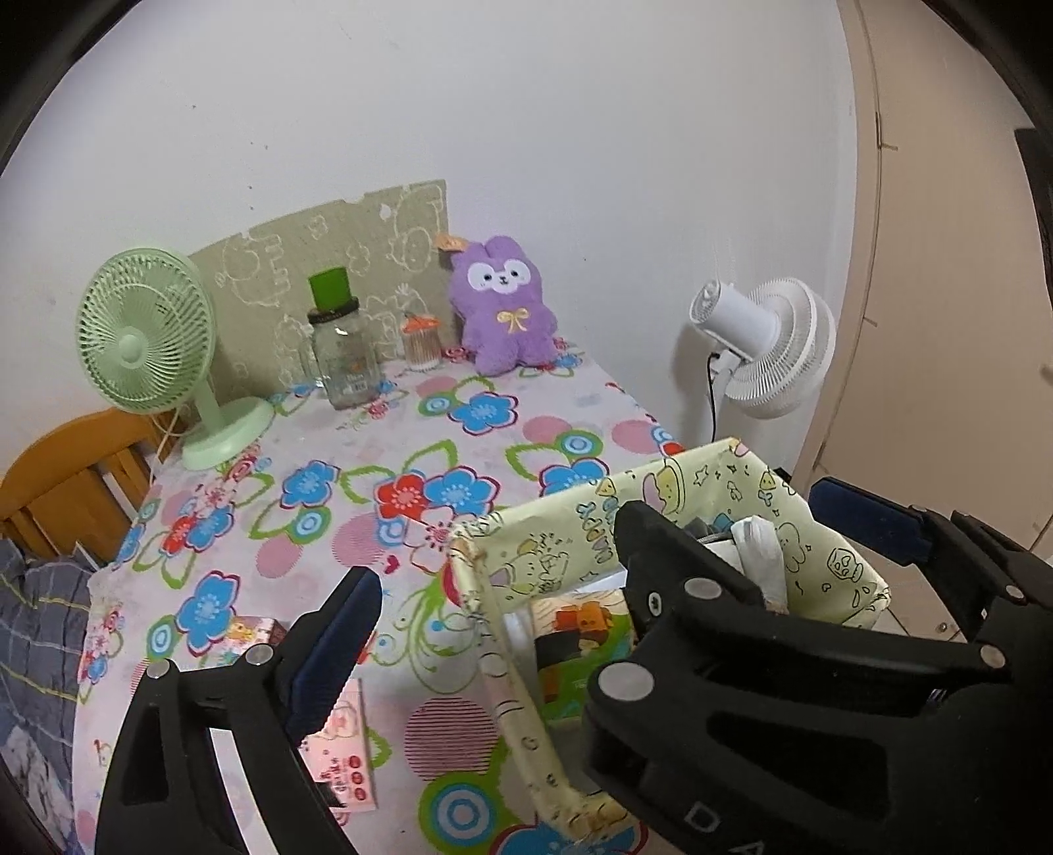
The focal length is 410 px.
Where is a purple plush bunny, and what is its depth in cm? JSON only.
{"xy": [495, 286], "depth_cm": 52.2}
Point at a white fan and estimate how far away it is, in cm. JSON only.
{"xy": [776, 333], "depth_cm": 60.3}
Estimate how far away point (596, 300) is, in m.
0.69
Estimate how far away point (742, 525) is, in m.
0.21
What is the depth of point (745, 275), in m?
0.75
